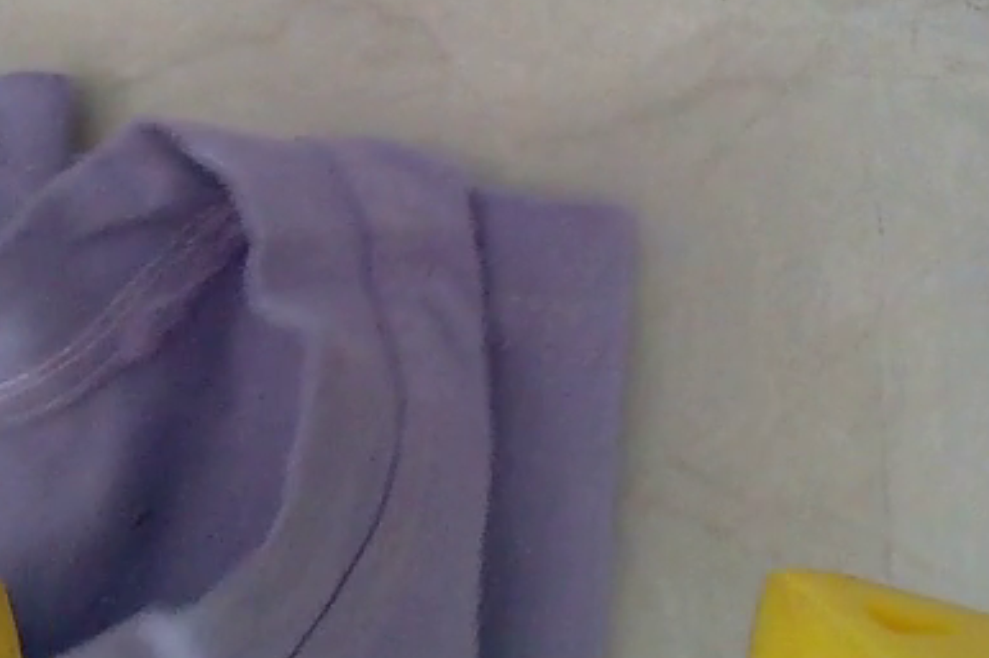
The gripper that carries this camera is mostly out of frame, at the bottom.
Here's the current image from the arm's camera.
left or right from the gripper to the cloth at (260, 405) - left
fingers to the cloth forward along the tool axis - 4.4 centimeters
